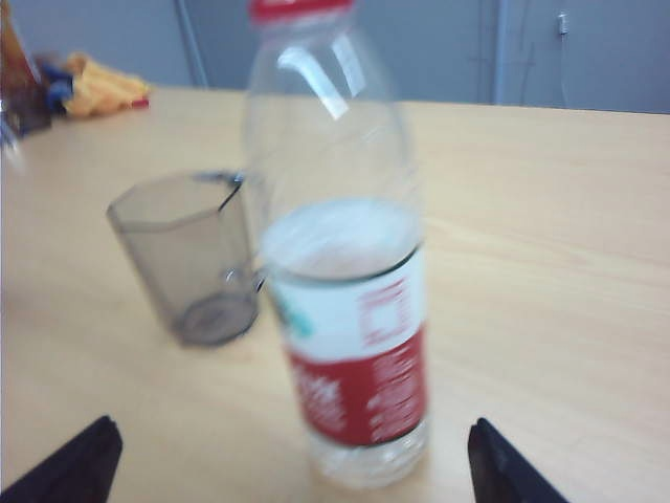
**Laying a cloth over one half of the frame, right or left, which half leaves the mug at column 194, row 256 covered?**
left

**Someone named the side of the bottle at column 339, row 262 that the mug at column 194, row 256 is on and got it wrong. Which side did they name, left or right?**
right

**Someone says the bottle at column 339, row 262 is farther from the camera than the mug at column 194, row 256. Are they right?**
no

